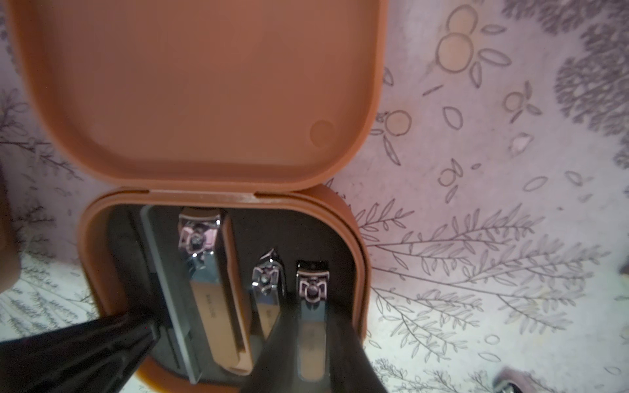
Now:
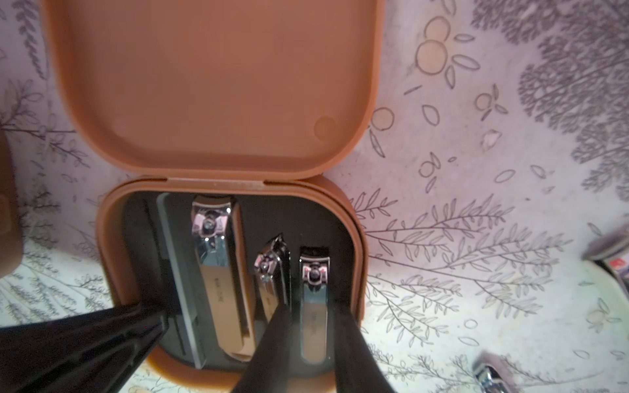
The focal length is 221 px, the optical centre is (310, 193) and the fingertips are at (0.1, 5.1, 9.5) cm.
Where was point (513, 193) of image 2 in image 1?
[544, 202]
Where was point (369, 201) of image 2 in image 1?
[382, 212]
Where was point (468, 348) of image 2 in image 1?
[489, 364]
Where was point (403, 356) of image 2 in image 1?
[418, 371]
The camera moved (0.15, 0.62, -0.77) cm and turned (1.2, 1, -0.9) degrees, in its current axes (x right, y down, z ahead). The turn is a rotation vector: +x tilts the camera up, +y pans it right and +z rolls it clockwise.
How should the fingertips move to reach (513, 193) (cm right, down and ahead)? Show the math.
Same point in image 1: (544, 202)
Lens distortion: small
With the camera's turn undone = (544, 202) rotated by (-1.2, -1, 0.9) degrees = (536, 210)
Shift in x = 536 - 513 = 23 px
Pixels from centre = 536 - 310 = 226 px
Depth = (focal length × move right - pixels from centre × move ahead) / shift = (221 × 0.15 - 226 × (-0.77)) / 23 = (33.15 - (-174.02)) / 23 = 207.17 / 23 = 9.0 cm
Right of the camera = (x - centre x) × depth / focal length = (513 - 310) × 9.0 / 221 = 8.3 cm
Down from the camera = (y - centre y) × depth / focal length = (193 - 193) × 9.0 / 221 = 0.0 cm
Offset = (right, down, depth) - fingertips = (8.3, 0.0, 9.0) - (0.1, 5.1, 9.5) = (8.2, -5.1, -0.5) cm
Is that point where the fingertips would close? no
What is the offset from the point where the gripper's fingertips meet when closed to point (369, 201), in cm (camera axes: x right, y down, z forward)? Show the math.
Same point in image 1: (382, 212)
Lens distortion: small
With the camera's turn undone = (382, 212) rotated by (-1.2, -1, 0.9) degrees = (378, 218)
Shift in y = 218 - 201 = 17 px
Pixels from centre = 218 - 193 = 25 px
Depth = (focal length × move down - pixels from centre × move ahead) / shift = (221 × 0.62 - 25 × (-0.77)) / 17 = (137.02 - (-19.25)) / 17 = 156.27 / 17 = 9.2 cm
Right of the camera = (x - centre x) × depth / focal length = (369 - 310) × 9.2 / 221 = 2.5 cm
Down from the camera = (y - centre y) × depth / focal length = (201 - 193) × 9.2 / 221 = 0.3 cm
Offset = (right, down, depth) - fingertips = (2.5, 0.3, 9.2) - (0.1, 5.1, 9.5) = (2.4, -4.8, -0.3) cm
Is that point where the fingertips would close? no
